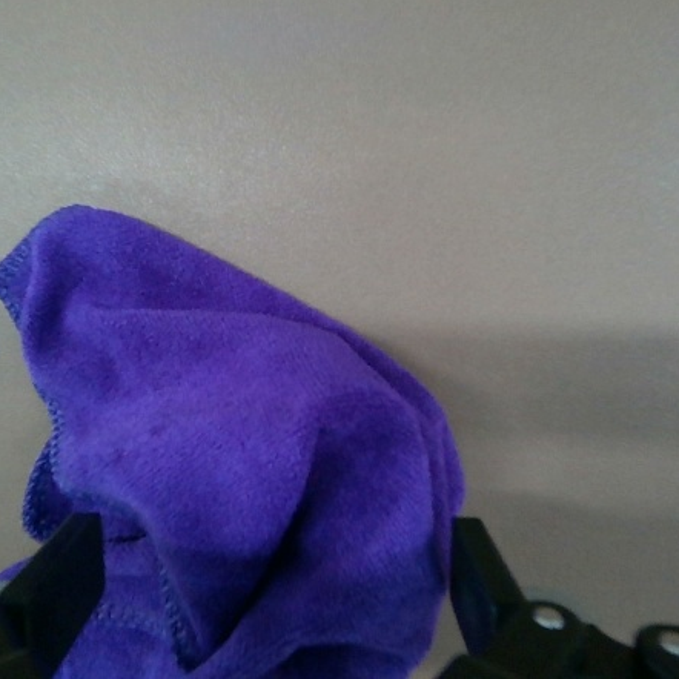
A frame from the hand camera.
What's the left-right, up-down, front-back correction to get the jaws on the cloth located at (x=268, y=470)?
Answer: left by 0.2 centimeters, up by 2.5 centimeters, back by 2.2 centimeters
